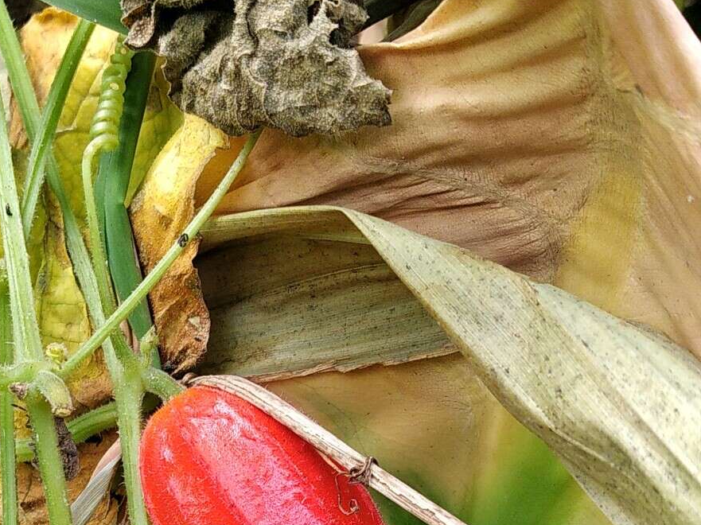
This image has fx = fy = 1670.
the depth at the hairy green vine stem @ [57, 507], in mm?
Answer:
around 249 mm
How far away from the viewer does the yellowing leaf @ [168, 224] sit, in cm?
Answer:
around 26.2 cm
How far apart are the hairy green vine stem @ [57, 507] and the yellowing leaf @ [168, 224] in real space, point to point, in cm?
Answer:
around 4.9 cm
